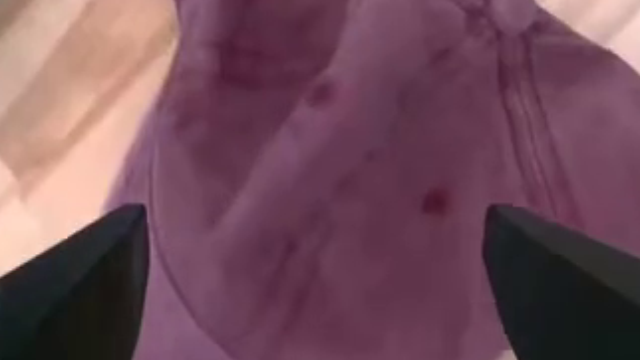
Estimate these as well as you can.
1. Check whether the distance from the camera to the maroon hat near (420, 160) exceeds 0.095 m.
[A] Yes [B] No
[A] Yes
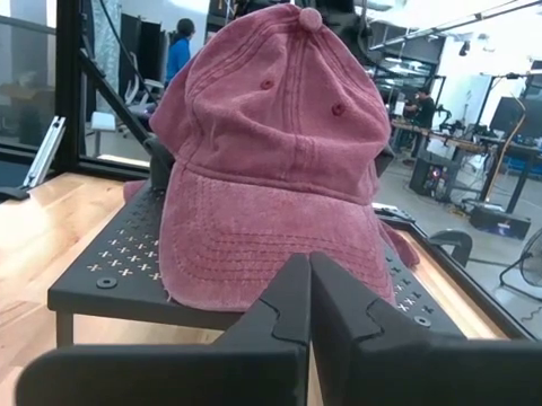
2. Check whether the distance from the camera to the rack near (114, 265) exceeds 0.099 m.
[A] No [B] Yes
[B] Yes
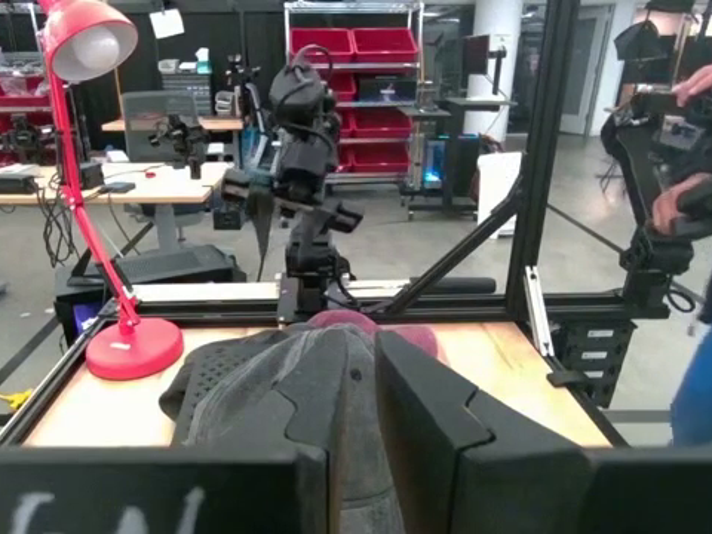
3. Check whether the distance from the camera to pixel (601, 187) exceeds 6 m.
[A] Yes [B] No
[B] No
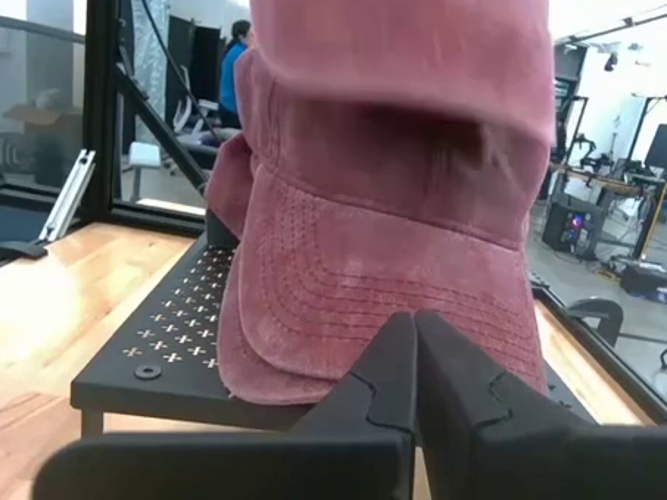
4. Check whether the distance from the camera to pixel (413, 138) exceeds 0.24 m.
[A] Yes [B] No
[B] No
